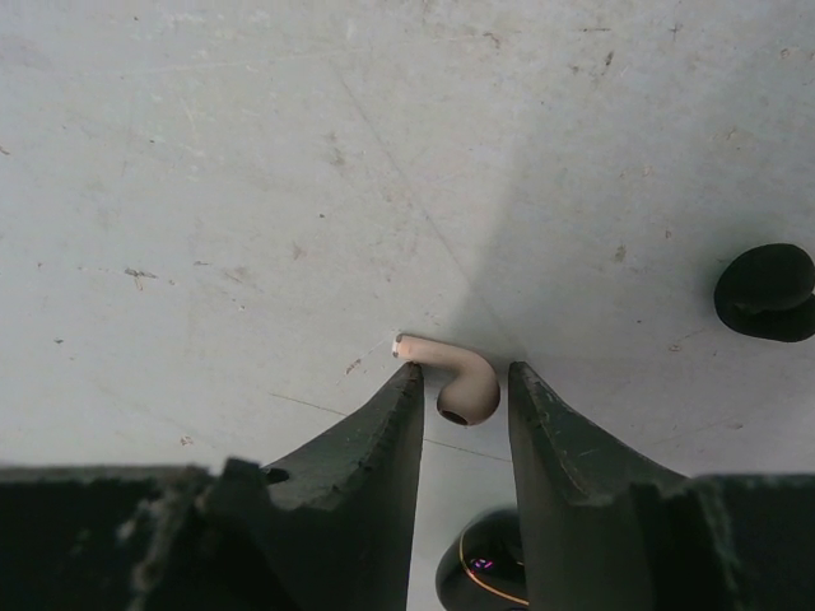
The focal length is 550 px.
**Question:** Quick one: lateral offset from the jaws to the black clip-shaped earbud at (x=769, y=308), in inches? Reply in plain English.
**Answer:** 2.8 inches right to line up with the black clip-shaped earbud at (x=769, y=308).

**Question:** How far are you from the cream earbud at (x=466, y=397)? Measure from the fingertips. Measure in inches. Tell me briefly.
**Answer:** approx 0.3 inches

